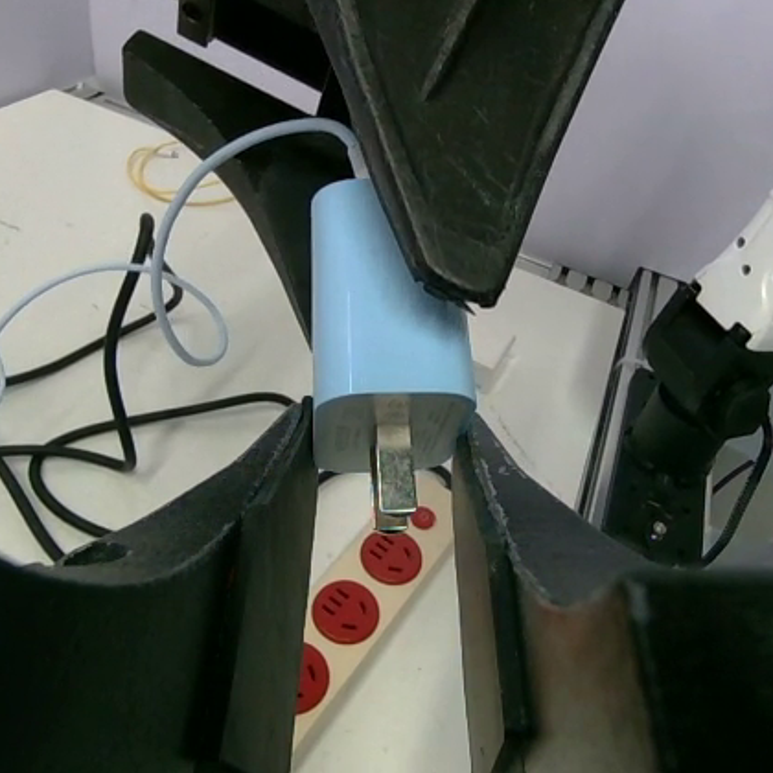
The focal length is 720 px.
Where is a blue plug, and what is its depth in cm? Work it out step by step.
Position in the image: (387, 297)
Edge pixels: (313, 355), (470, 352)
Span in pixels = sqrt((470 - 313)^2 + (355 - 352)^2) = 157 px
Real span ≈ 2.6 cm
Depth = focal length * real span / span in pixels = 720 * 2.6 / 157 = 11.9 cm
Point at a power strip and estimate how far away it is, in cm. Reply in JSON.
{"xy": [357, 610], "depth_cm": 4.2}
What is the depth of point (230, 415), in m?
0.515
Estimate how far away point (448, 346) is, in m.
0.118
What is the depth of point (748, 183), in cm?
71.2
